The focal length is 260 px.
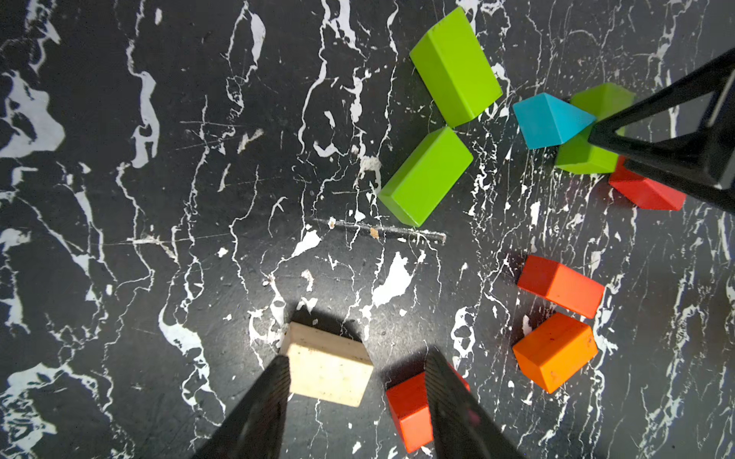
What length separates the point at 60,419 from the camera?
155 millimetres

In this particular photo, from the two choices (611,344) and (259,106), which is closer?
(259,106)

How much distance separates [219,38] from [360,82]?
9.0 cm

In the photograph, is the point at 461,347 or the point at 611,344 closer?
the point at 461,347

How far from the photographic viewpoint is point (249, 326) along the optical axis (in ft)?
0.583

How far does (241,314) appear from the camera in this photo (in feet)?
0.575

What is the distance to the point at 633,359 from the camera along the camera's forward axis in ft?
0.928

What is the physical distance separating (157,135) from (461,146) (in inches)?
7.41

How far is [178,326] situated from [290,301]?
0.071 meters

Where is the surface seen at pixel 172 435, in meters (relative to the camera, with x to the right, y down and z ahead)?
(-0.126, 0.132, 0.172)

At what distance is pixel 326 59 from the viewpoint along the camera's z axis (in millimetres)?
173

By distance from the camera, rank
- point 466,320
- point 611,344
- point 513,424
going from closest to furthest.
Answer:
point 466,320 → point 513,424 → point 611,344

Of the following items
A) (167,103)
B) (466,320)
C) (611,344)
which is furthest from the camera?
(611,344)

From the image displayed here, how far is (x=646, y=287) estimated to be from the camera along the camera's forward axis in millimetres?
276

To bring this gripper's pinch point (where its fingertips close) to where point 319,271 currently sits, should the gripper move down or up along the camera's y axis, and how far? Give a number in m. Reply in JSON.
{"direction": "up", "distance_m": 0.020}

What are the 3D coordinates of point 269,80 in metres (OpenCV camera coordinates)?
(-0.058, -0.087, 0.165)

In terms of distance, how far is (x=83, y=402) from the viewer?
6.19 inches

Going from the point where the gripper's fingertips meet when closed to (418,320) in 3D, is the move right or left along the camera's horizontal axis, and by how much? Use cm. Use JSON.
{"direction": "right", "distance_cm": 4.7}

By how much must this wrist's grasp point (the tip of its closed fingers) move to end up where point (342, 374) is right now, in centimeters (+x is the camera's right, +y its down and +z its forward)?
(-1.2, 4.0, 7.2)

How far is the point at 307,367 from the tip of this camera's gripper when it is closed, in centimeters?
8.0

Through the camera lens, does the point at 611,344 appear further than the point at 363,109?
Yes

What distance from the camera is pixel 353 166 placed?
0.184 m

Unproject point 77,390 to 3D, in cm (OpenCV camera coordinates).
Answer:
(-17.2, 9.4, 15.6)

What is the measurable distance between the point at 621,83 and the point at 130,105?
0.389 m

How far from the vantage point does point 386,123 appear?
187 mm

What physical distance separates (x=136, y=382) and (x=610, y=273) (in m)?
0.410

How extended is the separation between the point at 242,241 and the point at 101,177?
8.3 cm
